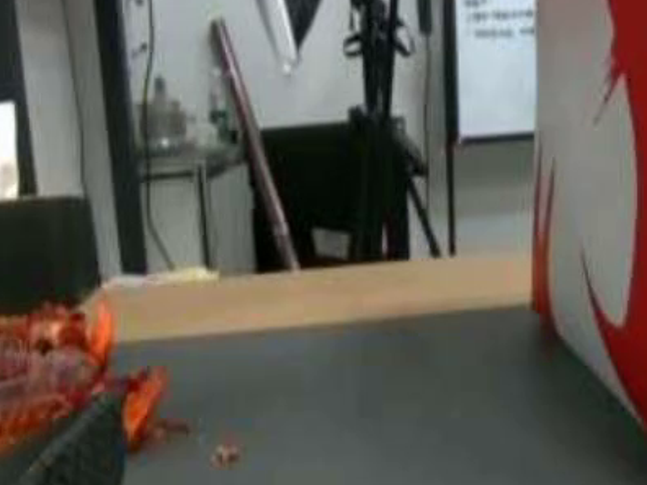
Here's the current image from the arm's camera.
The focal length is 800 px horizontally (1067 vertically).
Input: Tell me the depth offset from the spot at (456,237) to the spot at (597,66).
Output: around -2.497 metres
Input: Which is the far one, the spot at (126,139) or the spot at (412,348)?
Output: the spot at (126,139)
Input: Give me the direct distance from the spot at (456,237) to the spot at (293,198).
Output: around 0.591 metres
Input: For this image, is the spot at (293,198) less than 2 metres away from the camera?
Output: nope
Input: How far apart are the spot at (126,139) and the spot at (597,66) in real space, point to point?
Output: around 1.164 metres
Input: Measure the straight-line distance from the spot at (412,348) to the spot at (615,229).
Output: around 0.184 metres
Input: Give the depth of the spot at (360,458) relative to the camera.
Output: around 0.342 metres
